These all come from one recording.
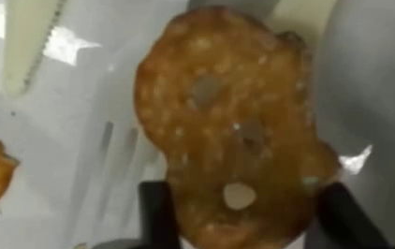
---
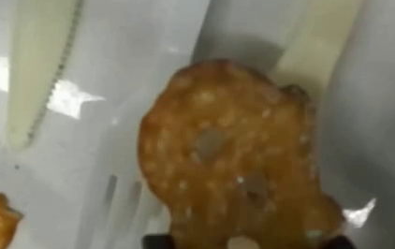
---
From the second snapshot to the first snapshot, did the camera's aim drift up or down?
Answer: down
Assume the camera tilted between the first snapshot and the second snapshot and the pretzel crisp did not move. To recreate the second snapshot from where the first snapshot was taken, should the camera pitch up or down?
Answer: up
